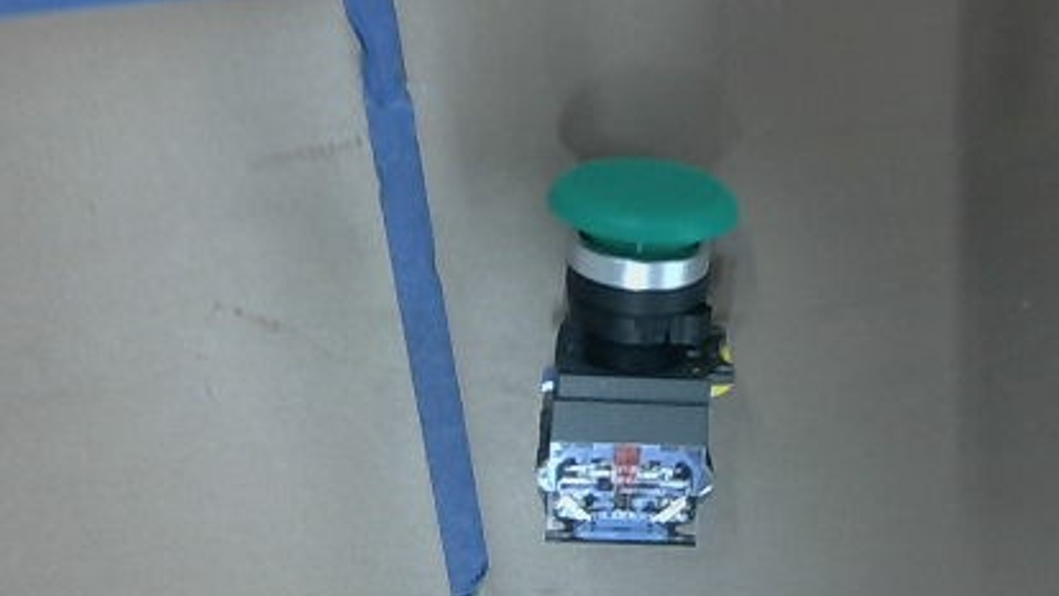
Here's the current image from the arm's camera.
[request] How long is the green-capped button at <635, 205>, in mm? Use a full sentence.
[reply] Taking its longest dimension, the green-capped button at <635, 205> measures about 37 millimetres.
[request] The green-capped button at <635, 205> is how far from the camera, in mm? Use a full sentence.
[reply] The green-capped button at <635, 205> sits 231 millimetres from the camera.
